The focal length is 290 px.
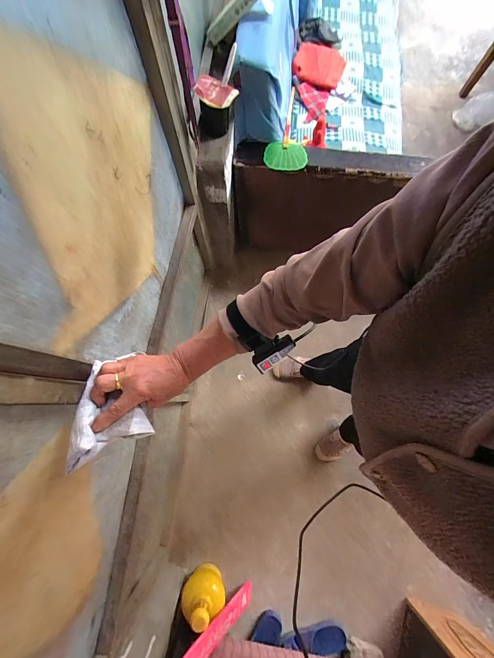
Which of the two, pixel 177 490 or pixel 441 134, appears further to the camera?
pixel 441 134

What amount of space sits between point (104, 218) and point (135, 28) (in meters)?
0.303

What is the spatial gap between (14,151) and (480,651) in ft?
5.178

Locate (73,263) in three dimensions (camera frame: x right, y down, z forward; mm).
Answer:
(-251, -95, 422)

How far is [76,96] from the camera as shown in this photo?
0.372 meters

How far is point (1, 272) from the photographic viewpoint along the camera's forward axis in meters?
0.312

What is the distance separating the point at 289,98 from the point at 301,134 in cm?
13.0

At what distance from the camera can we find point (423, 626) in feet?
3.203

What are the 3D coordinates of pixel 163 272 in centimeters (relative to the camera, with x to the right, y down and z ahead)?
(-23.2, -15.6, 80.4)

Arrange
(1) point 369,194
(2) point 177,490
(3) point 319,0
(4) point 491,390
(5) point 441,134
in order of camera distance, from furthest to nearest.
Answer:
(5) point 441,134 > (3) point 319,0 > (2) point 177,490 > (1) point 369,194 > (4) point 491,390

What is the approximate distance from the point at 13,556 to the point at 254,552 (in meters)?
0.996

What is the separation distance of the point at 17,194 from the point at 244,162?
0.767m

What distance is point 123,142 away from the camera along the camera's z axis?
1.659ft

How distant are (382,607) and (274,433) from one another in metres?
0.700

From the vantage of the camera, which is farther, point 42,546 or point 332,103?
point 332,103

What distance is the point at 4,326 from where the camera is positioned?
330mm

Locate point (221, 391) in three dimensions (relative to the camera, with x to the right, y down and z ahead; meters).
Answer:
(-0.111, 0.270, 1.255)

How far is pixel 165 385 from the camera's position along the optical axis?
1.368 feet

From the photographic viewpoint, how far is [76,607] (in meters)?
0.514

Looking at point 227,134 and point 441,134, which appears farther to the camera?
point 441,134

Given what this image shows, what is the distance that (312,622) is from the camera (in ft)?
3.417

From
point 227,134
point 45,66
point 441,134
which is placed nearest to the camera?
point 45,66

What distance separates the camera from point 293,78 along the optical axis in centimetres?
118.3
